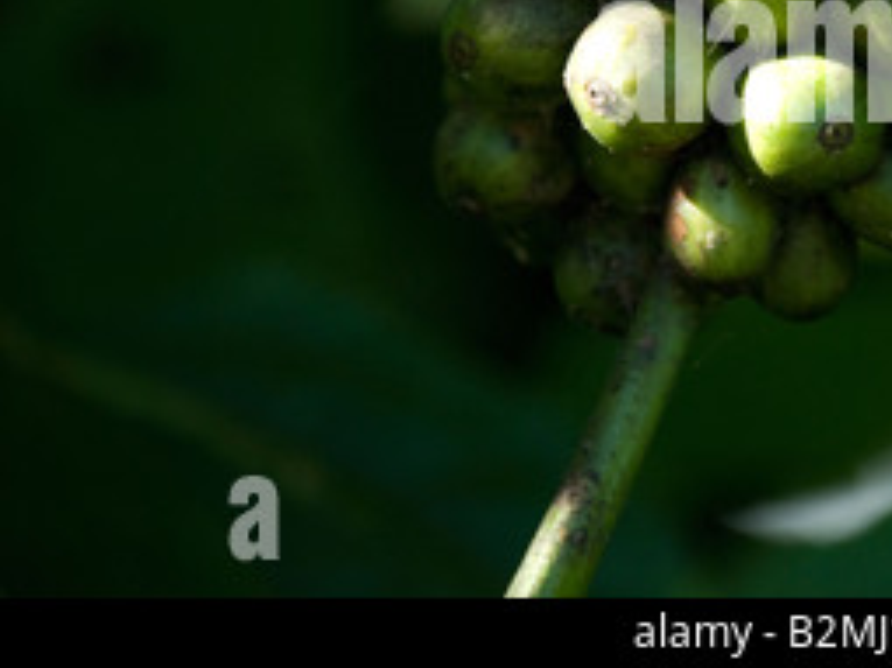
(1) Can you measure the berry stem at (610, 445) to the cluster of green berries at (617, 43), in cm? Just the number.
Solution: 3.5
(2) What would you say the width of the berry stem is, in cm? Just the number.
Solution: 0.5
